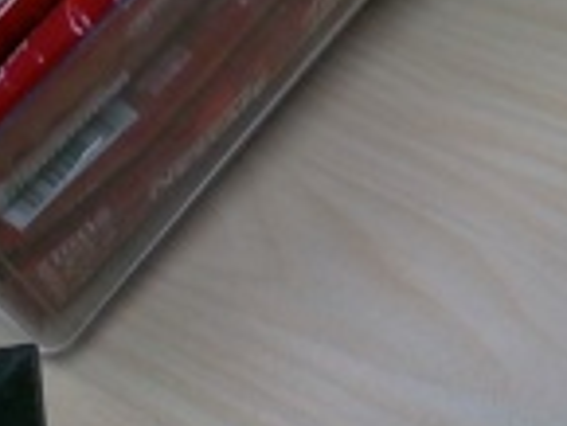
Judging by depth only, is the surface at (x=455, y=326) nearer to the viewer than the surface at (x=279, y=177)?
yes
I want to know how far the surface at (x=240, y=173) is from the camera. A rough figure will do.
216 millimeters
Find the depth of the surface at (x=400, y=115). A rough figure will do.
224 millimeters
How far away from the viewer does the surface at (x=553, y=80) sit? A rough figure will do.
227 millimeters
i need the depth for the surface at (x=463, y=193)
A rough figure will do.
205 millimeters
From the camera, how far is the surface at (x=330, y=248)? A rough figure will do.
199 millimeters
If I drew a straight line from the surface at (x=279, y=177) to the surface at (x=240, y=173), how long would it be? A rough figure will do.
10 millimeters
